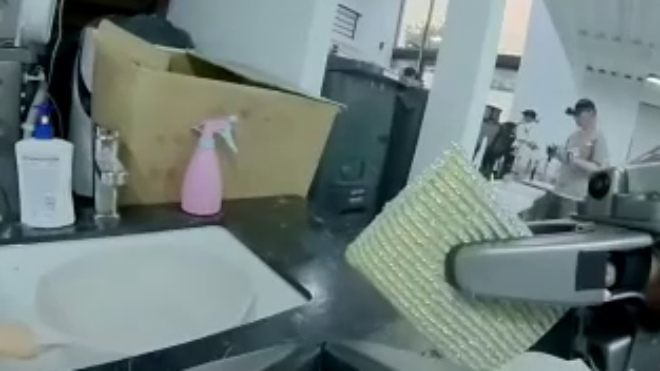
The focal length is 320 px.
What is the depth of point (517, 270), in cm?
13.6
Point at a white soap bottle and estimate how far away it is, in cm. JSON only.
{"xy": [43, 154], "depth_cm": 41.8}
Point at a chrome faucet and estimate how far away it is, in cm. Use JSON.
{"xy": [108, 173], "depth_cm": 43.7}
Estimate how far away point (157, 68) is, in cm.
96.9
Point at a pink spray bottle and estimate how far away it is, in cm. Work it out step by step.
Location: (203, 188)
Opposite edges: (198, 213), (219, 118)
Size in the image = sqrt((219 - 198)^2 + (213 - 118)^2) = 97 px
Physical size: about 20.1 cm
Depth = focal length * physical size / size in the image = 320 * 20.1 / 97 = 66.3 cm
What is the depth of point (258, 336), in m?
0.34
